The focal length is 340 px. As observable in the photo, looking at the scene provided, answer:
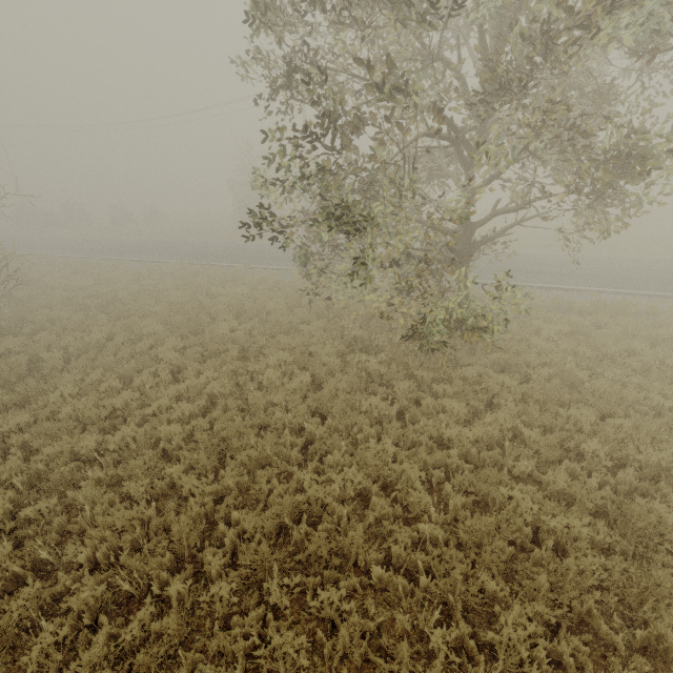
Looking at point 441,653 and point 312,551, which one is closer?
point 441,653

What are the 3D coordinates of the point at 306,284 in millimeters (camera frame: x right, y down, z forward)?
(-1351, -2346, 15164)

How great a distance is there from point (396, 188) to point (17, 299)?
702 inches

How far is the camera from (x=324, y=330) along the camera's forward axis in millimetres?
11641

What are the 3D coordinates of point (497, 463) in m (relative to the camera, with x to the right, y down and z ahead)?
(3.01, 2.37, 6.29)

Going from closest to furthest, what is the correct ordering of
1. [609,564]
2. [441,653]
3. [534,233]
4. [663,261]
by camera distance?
1. [441,653]
2. [609,564]
3. [663,261]
4. [534,233]

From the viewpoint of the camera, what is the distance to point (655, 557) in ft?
15.4

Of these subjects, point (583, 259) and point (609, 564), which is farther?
point (583, 259)

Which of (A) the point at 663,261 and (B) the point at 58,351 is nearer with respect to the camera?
(B) the point at 58,351

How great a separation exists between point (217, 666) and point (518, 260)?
20.4 meters

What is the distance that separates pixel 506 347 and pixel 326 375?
528cm

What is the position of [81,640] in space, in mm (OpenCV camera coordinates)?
(-3082, 3679, 4066)

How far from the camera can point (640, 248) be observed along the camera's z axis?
819 inches

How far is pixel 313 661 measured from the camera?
3.81m

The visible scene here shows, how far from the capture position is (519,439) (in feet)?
22.6

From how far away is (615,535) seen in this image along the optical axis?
4.83m

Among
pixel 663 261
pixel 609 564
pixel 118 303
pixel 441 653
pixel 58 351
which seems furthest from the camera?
pixel 663 261

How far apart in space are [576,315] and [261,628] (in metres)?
11.7

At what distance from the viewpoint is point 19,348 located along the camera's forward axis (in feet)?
34.5

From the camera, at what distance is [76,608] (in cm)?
405

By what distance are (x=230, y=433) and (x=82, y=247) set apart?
30.1 meters

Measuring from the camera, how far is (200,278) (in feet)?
59.5
